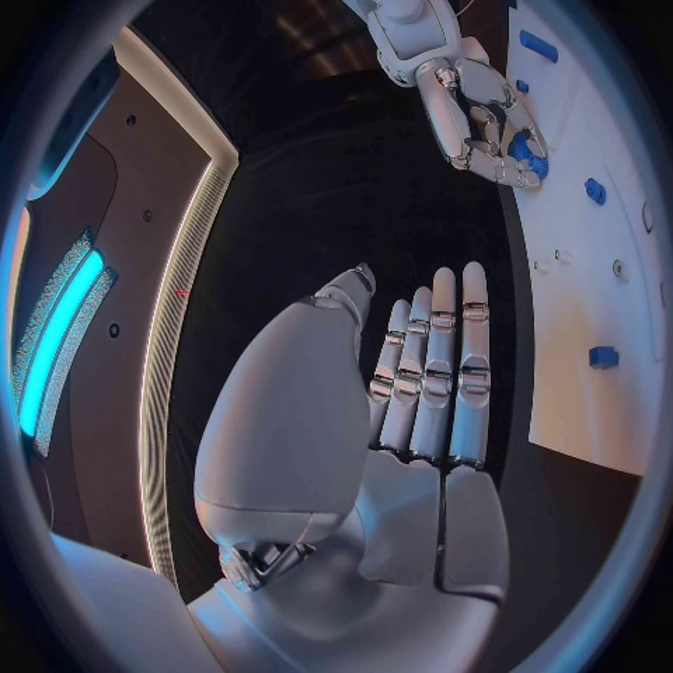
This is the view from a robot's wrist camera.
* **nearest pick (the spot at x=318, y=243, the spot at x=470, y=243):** The spot at x=470, y=243.
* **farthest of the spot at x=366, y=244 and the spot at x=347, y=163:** The spot at x=347, y=163.
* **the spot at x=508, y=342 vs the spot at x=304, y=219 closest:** The spot at x=508, y=342.
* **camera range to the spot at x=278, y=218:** 91.9 centimeters.
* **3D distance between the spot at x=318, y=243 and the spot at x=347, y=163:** 42.7 centimeters.
